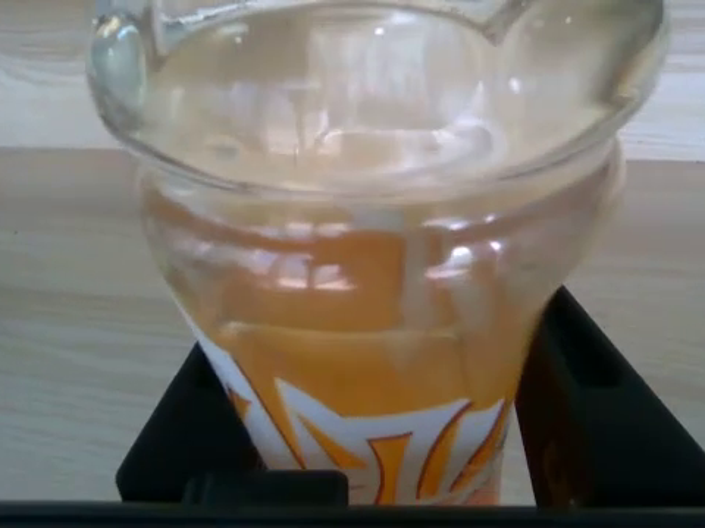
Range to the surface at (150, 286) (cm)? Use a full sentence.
From where the picture was taken, the surface at (150, 286) is about 29 cm away.
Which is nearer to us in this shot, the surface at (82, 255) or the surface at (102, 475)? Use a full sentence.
Between the surface at (102, 475) and the surface at (82, 255), the nearer to the camera turns out to be the surface at (102, 475).
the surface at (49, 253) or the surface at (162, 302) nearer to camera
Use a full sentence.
Between the surface at (49, 253) and the surface at (162, 302), the one closer to the camera is the surface at (162, 302).
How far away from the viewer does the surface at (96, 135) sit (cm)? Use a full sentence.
As far as I can tell, the surface at (96, 135) is 48 cm from the camera.
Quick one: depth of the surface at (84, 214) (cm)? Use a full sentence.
Looking through the camera, the surface at (84, 214) is about 38 cm away.
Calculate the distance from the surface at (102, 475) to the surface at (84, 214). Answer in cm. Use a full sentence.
From the surface at (102, 475) to the surface at (84, 214) it is 25 cm.
